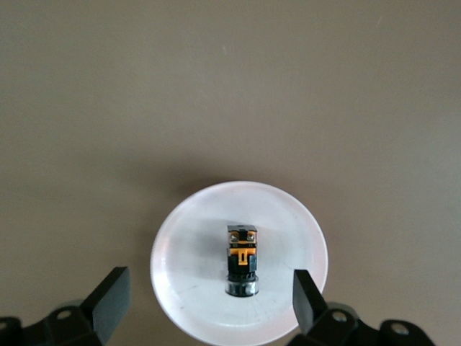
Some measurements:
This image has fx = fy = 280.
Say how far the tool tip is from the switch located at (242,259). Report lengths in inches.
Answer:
Around 4.4 inches, I'd say.
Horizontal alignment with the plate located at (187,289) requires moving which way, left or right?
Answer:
Pretty sure it's left.
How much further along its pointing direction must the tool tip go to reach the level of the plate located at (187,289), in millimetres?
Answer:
Around 136 millimetres to go.
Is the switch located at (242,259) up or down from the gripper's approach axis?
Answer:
Move the gripper down.
